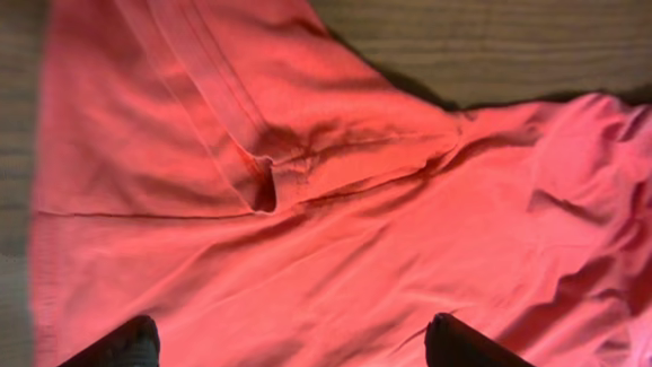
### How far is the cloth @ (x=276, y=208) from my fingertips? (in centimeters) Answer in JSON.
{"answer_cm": 10.2}

